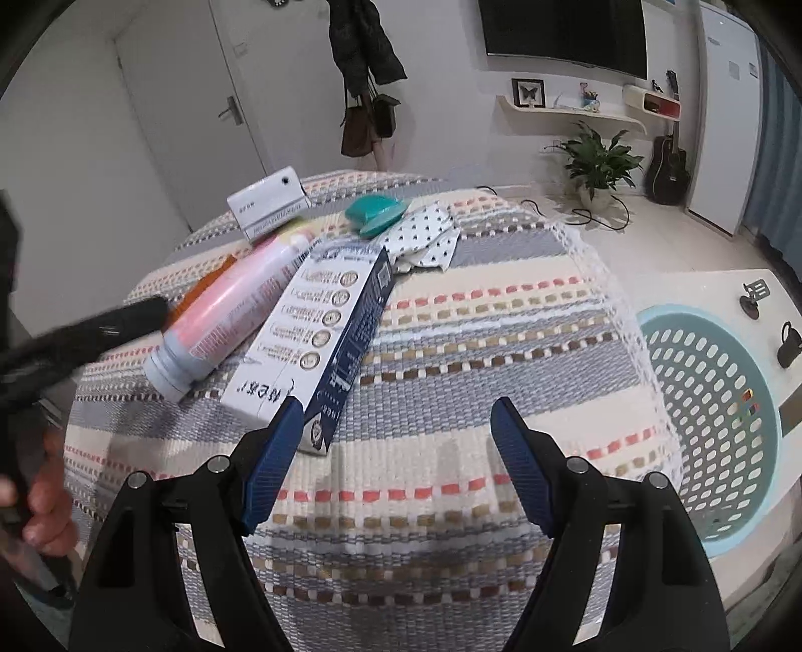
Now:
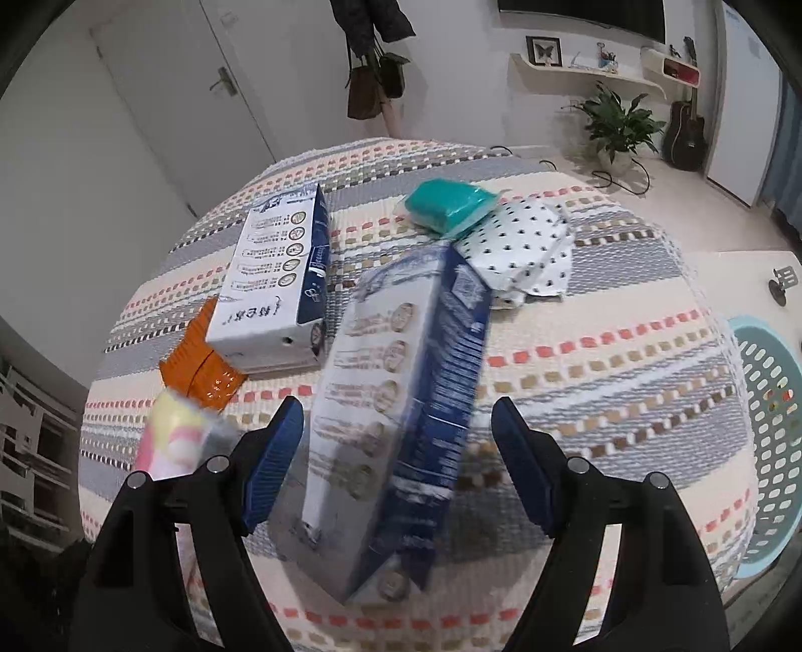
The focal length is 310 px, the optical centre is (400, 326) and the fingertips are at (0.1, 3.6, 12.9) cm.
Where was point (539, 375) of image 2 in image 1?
[414, 316]
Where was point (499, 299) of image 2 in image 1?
[393, 269]
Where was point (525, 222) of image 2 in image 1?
[419, 221]
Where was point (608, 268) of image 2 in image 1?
[493, 250]
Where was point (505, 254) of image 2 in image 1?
[398, 242]
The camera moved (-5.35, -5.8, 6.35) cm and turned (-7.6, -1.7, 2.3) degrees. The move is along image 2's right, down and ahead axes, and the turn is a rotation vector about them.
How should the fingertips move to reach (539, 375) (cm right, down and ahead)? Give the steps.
Same point in image 1: (414, 316)
Lens distortion: too large to triangulate
Depth: about 13.8 cm
Right of the camera: about 6.7 cm
Down from the camera: about 2.4 cm
Offset = (right, down, depth) - fingertips = (6.7, 2.4, 13.8) - (0.1, 3.6, 12.9) = (6.6, -1.2, 0.9) cm
Between the fingers? no
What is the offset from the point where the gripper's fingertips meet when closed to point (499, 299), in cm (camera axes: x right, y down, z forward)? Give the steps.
Same point in image 1: (393, 269)
Lens distortion: small
With the camera's turn undone = (393, 269) rotated by (7.6, 1.7, -2.3) degrees = (399, 225)
Shift in x = 399 - 499 = -100 px
Pixels from centre = 399 - 400 = -1 px
Depth = (focal length * move right - pixels from centre * move ahead) / shift = (310 * (-5.35) - (-1) * 6.35) / (-100) = (-1658.5 - (-6.35)) / (-100) = -1652.15 / (-100) = 16.5 cm
Right of the camera: about 5.5 cm
Down from the camera: about -1.5 cm
Offset = (right, down, depth) - fingertips = (5.5, -1.5, 16.5) - (0.1, 3.6, 12.9) = (5.4, -5.1, 3.6) cm
Between the fingers? no
